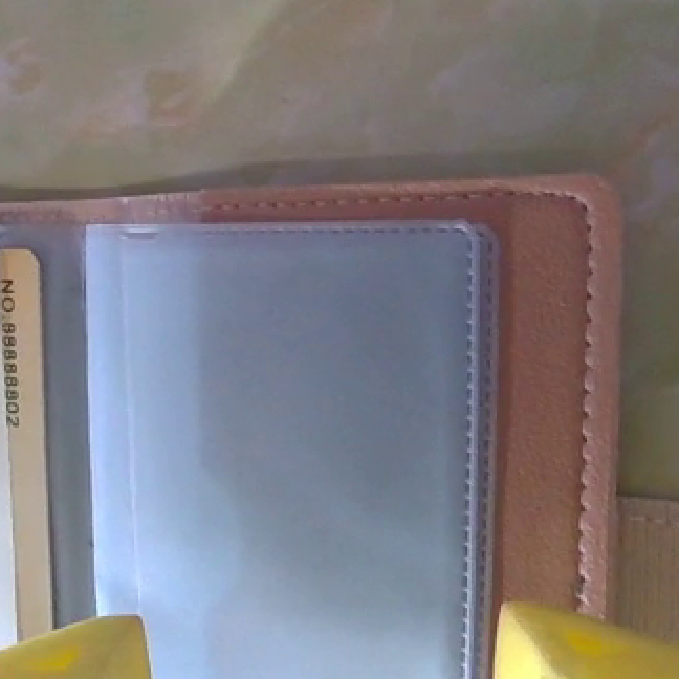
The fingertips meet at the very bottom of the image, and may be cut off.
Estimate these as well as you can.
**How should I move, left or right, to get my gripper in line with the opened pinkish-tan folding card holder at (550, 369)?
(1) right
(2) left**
(1)

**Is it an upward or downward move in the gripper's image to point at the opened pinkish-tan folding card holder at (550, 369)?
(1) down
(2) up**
(2)

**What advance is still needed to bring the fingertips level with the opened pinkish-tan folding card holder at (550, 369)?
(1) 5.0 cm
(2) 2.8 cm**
(2)

